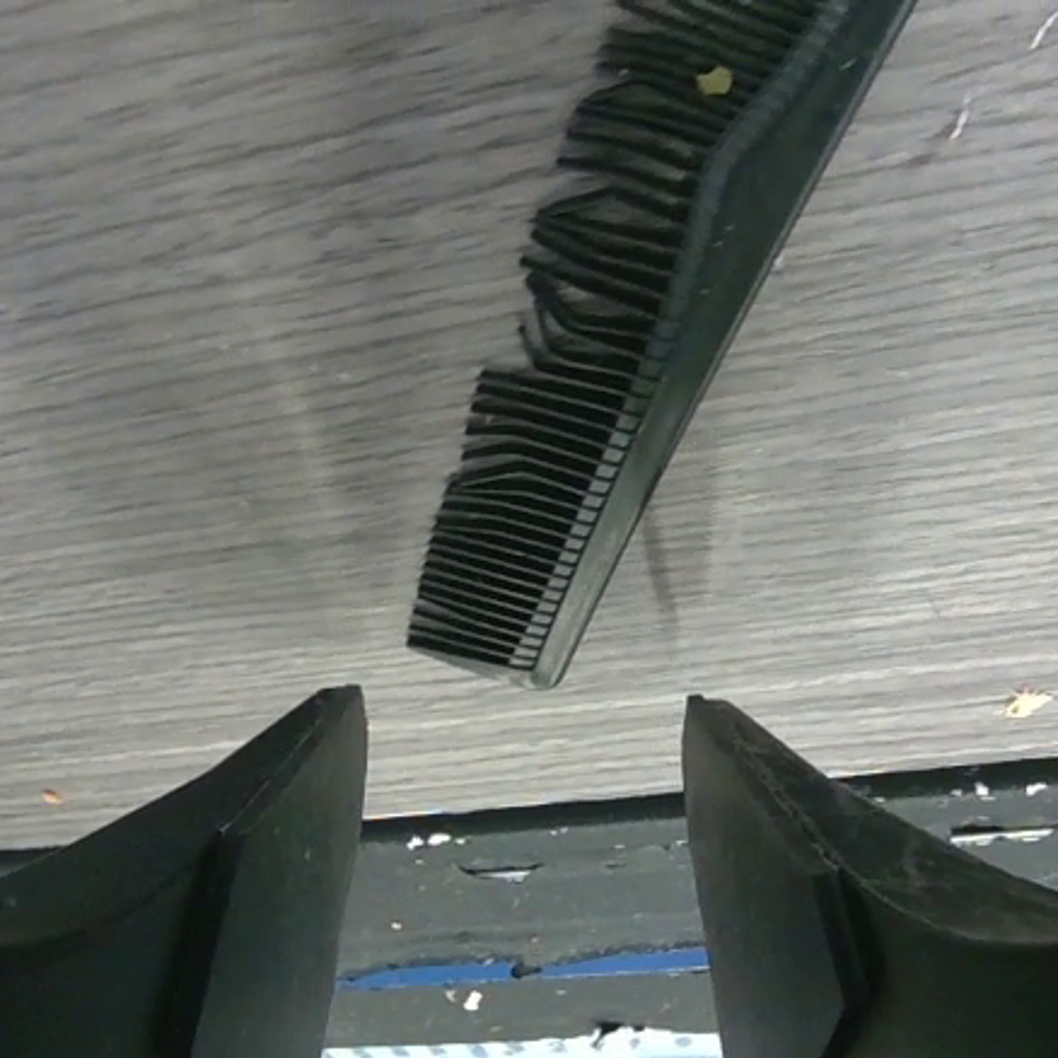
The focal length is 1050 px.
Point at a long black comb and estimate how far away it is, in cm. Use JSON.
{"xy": [706, 126], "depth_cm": 9.8}
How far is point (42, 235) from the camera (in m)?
0.110
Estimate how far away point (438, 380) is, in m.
0.124
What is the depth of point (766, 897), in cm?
9.3
